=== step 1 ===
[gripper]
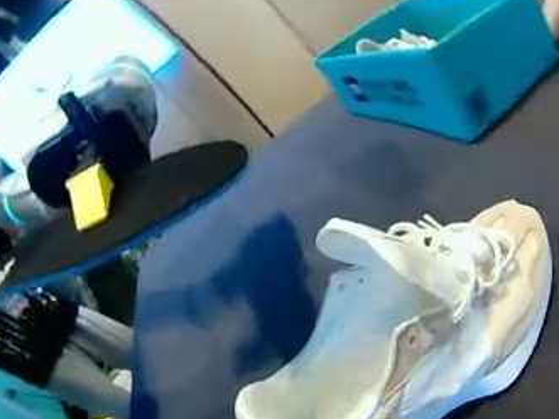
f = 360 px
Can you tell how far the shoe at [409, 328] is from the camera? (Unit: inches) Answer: 6.8 inches
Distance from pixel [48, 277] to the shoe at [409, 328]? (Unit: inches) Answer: 7.6 inches
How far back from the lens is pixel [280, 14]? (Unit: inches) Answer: 78.1 inches
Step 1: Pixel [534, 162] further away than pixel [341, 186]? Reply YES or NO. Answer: NO
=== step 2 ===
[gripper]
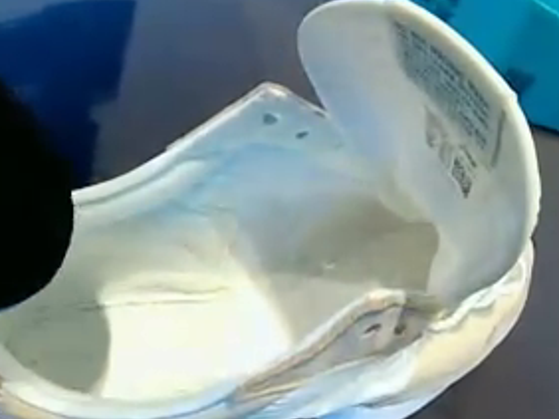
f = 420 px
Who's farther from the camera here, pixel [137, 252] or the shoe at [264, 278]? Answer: The shoe at [264, 278]
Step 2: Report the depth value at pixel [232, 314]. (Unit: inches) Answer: 6.8 inches
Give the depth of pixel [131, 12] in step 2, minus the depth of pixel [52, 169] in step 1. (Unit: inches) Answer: 4.4 inches
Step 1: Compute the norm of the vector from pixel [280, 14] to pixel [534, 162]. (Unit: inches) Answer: 79.8 inches
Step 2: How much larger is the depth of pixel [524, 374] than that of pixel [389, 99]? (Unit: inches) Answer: 4.6 inches
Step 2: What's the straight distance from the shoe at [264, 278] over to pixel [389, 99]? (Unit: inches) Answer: 3.8 inches
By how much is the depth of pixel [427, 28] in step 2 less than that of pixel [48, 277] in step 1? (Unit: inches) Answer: 3.0 inches
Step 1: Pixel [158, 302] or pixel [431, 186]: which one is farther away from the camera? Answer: Pixel [158, 302]
